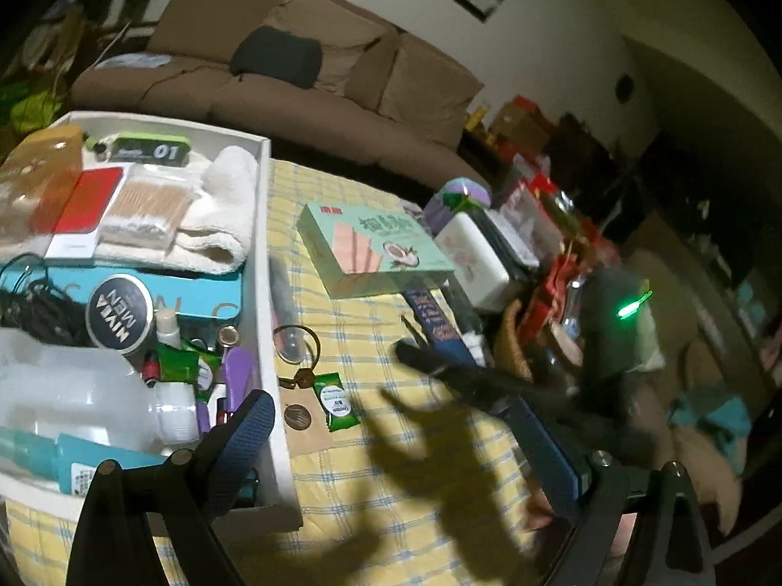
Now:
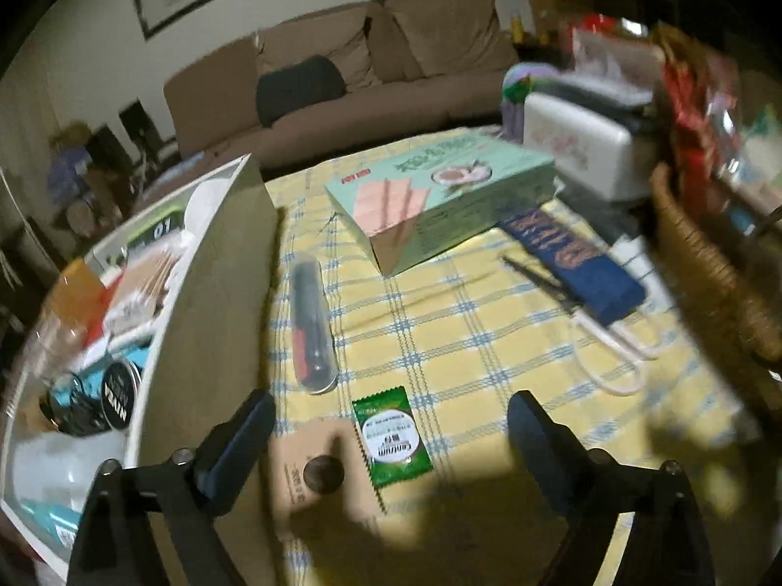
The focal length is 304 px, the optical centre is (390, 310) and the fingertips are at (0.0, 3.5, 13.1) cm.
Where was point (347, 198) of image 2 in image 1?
[327, 229]
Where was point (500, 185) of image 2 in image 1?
[420, 272]
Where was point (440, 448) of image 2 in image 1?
[362, 414]
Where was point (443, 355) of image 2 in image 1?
[364, 362]
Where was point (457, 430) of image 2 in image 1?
[369, 406]
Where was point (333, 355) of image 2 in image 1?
[299, 340]
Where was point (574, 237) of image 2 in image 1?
[446, 322]
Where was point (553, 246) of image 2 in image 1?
[433, 322]
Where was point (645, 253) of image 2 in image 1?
[482, 346]
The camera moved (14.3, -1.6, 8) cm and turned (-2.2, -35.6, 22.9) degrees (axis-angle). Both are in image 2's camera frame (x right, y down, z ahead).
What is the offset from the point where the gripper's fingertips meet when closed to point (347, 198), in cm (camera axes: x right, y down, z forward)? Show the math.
In image 1: (327, 229)
Lens distortion: small
Without the rotation = (327, 229) rotated by (2.2, 35.6, -22.9) degrees = (487, 206)
Disparity in x = 487 - 347 = 140 px
Pixels from centre = 487 - 390 = 97 px
Depth = (focal length · move right - pixels from centre · move ahead) / disparity = (304 · 14.3 - 97 · 8) / 140 = (4347.2 - 776) / 140 = 3571.2 / 140 = 25.5 cm
Right of the camera ≈ -3.8 cm
Down from the camera ≈ -9.9 cm
From the fingertips = (right, down, depth) - fingertips = (-3.8, -9.9, 25.5) - (0.0, 3.5, 13.1) = (-3.8, -13.4, 12.4) cm
Between the fingers? no
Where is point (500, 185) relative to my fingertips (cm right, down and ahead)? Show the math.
In image 1: (420, 272)
Lens distortion: too large to triangulate
Estimated depth ≈ 23.0 cm
Right of the camera ≈ 9.3 cm
Down from the camera ≈ -10.6 cm
From the fingertips = (right, down, depth) - fingertips = (9.3, -10.6, 23.0) - (0.0, 3.5, 13.1) = (9.3, -14.1, 9.9) cm
Between the fingers? no
